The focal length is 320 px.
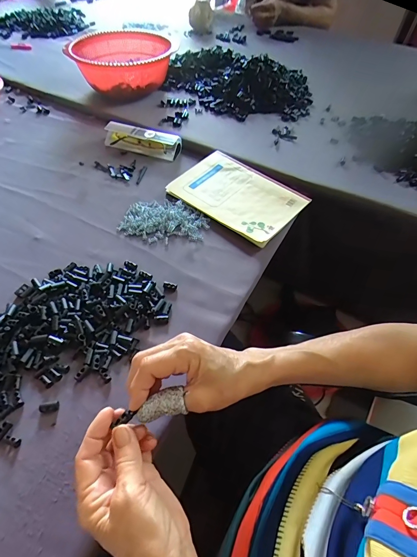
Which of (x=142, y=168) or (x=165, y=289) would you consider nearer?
(x=165, y=289)

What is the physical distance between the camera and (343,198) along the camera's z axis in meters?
0.542

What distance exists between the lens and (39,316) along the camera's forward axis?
0.390m

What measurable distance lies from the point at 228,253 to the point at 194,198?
130 millimetres

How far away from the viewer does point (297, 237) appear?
644mm

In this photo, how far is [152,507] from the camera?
23.2 centimetres

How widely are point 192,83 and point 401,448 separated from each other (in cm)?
85.8

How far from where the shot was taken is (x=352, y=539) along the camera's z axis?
236 millimetres

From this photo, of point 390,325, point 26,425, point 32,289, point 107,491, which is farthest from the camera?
point 32,289

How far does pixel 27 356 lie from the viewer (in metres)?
0.362

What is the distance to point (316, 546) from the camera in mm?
243

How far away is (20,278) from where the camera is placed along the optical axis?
44.4 cm

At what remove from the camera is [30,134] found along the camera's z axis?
2.233 ft

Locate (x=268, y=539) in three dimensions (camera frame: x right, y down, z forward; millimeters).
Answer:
(50, 216, 262)

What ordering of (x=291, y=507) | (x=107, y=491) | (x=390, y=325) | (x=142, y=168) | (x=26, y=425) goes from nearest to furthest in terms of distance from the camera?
1. (x=107, y=491)
2. (x=291, y=507)
3. (x=26, y=425)
4. (x=390, y=325)
5. (x=142, y=168)

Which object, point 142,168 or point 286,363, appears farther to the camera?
point 142,168

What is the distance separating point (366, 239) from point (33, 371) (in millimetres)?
574

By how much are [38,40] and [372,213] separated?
118.2cm

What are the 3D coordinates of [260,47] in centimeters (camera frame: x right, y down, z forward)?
(17.7, -79.3, 109.0)

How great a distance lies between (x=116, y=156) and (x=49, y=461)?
0.536 meters

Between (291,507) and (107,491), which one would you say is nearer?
(107,491)

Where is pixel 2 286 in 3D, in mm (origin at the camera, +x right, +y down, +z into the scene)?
(-282, 11, 434)

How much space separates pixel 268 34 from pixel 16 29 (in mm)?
864
